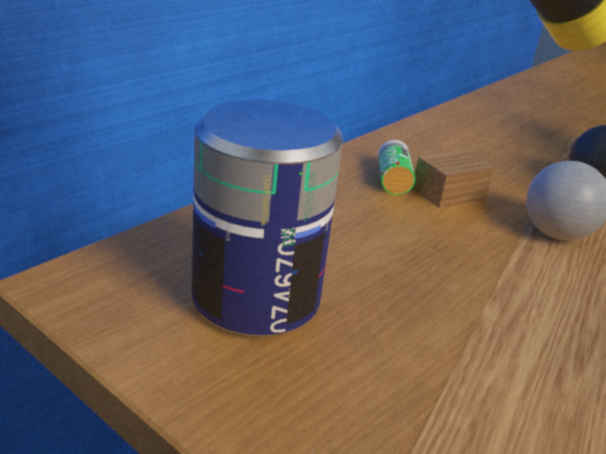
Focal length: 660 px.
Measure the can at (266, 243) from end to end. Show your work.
Real size: about 12.6 cm
Edge pixels: (265, 337), (269, 100)
Size in the image = sqrt((269 - 265)^2 + (337 - 100)^2) = 237 px
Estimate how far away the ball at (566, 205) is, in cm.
45.9
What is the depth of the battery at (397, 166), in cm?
51.6
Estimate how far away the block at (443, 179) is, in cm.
50.1
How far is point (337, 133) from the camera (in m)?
0.33
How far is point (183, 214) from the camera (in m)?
0.46
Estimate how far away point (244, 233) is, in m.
0.32
